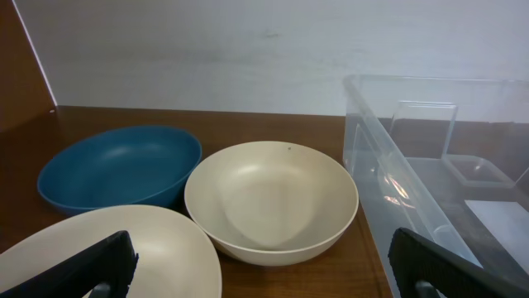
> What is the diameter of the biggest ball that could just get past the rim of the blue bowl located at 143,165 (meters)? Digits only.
0.193
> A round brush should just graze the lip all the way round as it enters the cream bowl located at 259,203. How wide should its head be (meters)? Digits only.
0.191
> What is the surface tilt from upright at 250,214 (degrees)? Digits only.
89
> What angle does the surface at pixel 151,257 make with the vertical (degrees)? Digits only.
54
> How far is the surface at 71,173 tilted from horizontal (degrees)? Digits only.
57
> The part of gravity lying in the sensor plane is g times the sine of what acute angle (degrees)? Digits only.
59
